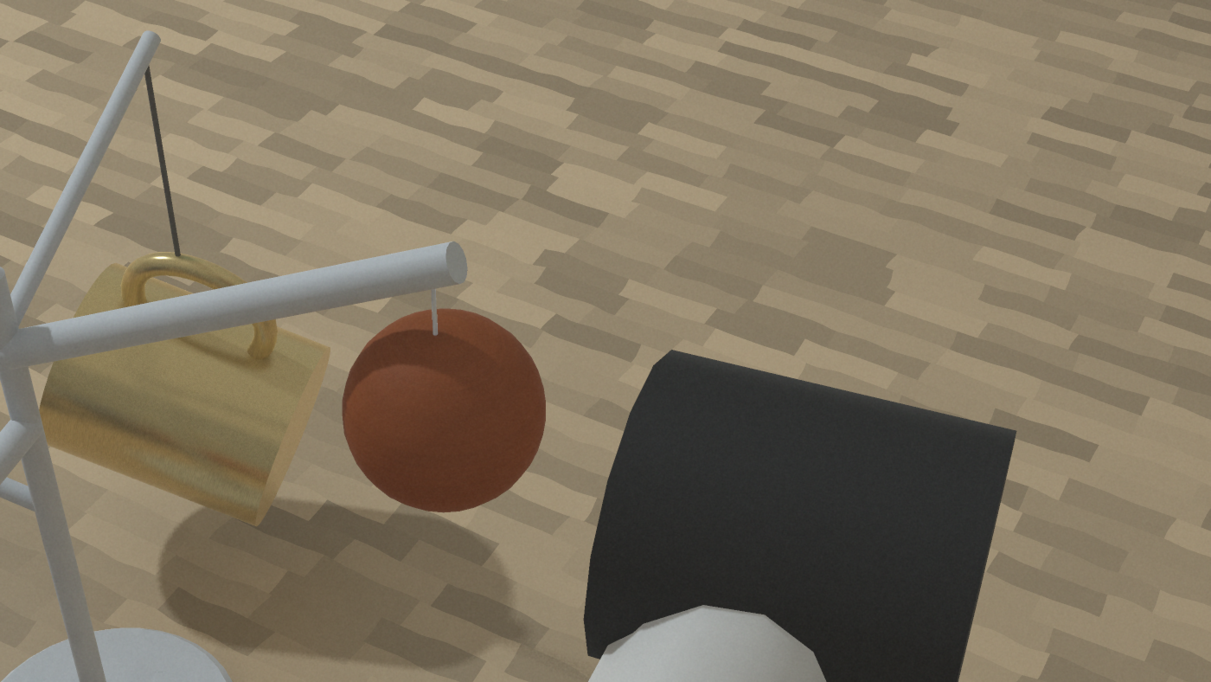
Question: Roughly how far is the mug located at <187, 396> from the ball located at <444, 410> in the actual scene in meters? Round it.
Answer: 0.24

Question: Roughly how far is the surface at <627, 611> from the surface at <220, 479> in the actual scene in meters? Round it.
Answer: 0.46

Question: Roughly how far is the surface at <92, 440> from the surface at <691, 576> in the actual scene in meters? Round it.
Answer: 0.50

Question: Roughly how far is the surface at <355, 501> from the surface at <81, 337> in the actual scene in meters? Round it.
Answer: 0.29

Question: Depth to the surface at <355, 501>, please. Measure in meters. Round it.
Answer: 0.88

